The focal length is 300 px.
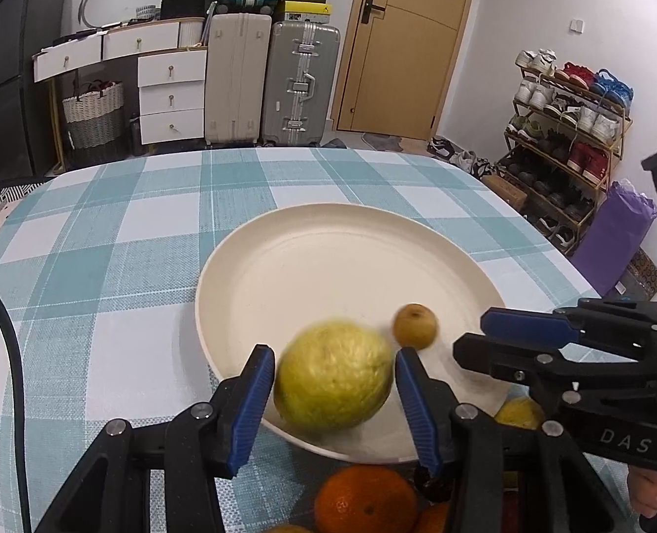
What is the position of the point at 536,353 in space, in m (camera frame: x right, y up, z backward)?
(0.104, -0.043, -0.121)

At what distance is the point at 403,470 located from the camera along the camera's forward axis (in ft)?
0.445

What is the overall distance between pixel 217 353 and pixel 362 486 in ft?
0.343

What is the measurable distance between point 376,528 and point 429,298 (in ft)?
0.604

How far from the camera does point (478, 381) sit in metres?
0.178

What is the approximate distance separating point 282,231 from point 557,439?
0.243 m

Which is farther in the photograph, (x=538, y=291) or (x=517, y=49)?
(x=517, y=49)

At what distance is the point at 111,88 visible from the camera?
117.8 cm

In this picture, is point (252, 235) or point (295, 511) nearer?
point (295, 511)

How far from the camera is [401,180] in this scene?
448 mm

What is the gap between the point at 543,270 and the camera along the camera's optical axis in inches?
13.06

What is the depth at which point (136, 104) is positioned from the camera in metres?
1.385

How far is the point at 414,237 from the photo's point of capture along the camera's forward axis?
0.910 feet

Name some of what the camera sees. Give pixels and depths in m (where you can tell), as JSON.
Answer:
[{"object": "small brown fruit", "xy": [415, 326], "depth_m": 0.172}, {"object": "black cable", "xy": [14, 360]}, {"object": "large yellow-green fruit", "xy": [334, 374], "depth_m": 0.101}, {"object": "cream plate", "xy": [344, 241], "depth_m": 0.276}]

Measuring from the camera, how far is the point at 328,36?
1.342m

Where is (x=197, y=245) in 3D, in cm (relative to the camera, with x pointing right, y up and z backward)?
(-12.0, 2.0, -26.0)

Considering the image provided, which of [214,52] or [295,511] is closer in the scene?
[295,511]

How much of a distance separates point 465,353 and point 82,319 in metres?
0.274
